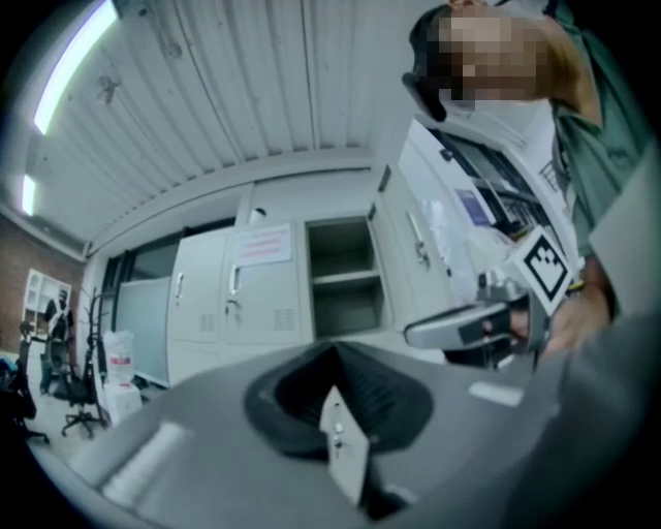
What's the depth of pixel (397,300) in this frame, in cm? 42.4 centimeters
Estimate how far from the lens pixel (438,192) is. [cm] 121.7 centimeters
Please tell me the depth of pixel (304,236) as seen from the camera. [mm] 535 millimeters
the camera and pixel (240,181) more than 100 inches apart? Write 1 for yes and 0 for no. 0
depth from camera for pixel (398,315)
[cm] 42.2 centimeters
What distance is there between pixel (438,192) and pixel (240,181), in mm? 1825 millimeters
